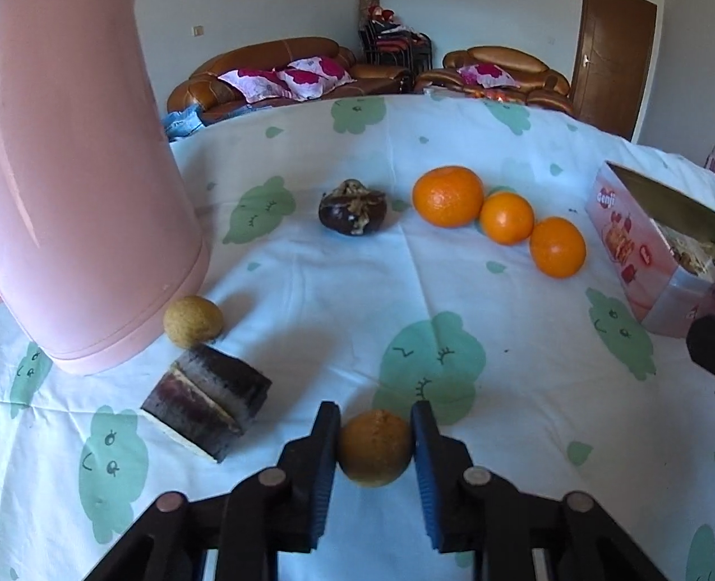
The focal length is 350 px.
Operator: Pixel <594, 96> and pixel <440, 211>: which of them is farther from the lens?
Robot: pixel <594, 96>
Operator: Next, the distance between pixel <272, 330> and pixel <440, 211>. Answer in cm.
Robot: about 12.3 cm
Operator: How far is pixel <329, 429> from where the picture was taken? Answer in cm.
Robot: about 9.5 cm
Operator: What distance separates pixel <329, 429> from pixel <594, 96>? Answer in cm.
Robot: about 455.8 cm
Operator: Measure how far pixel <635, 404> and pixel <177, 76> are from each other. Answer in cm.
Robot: about 281.8 cm
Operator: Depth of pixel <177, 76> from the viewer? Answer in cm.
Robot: about 189.2 cm
